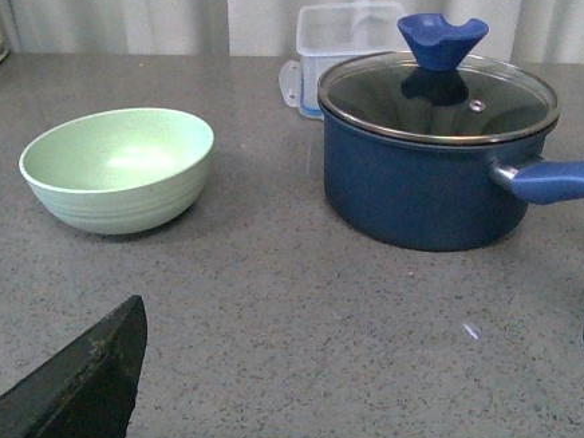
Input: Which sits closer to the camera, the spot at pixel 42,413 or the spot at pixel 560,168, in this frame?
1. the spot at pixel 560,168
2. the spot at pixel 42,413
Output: 2
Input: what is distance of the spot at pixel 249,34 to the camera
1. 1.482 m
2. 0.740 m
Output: 2
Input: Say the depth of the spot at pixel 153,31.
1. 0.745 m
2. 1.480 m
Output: 1
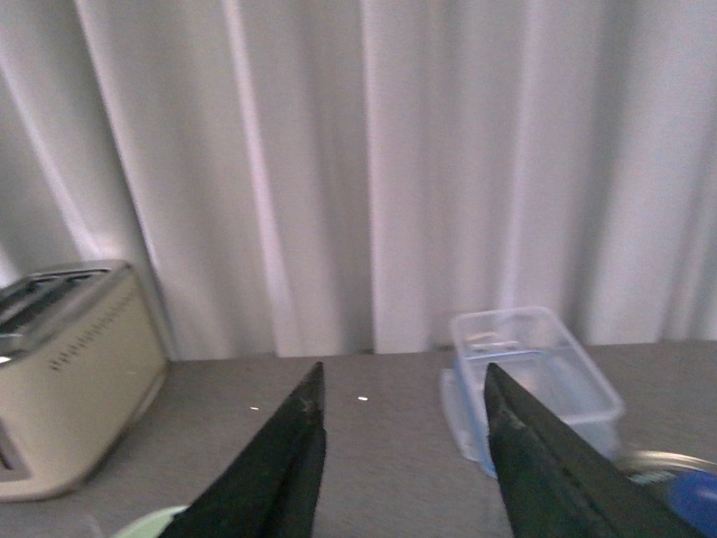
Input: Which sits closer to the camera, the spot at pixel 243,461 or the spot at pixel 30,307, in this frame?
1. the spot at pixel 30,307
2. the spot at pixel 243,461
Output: 2
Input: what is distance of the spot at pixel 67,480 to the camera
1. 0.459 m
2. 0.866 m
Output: 1
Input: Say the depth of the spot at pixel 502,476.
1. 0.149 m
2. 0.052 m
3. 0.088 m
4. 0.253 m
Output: 3
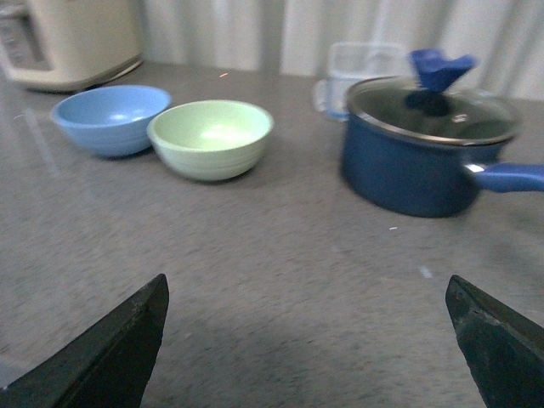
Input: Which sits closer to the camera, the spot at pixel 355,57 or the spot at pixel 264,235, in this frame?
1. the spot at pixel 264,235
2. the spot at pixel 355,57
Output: 1
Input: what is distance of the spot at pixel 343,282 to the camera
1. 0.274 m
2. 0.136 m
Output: 1
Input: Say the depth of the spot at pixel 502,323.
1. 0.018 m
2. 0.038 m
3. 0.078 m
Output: 3
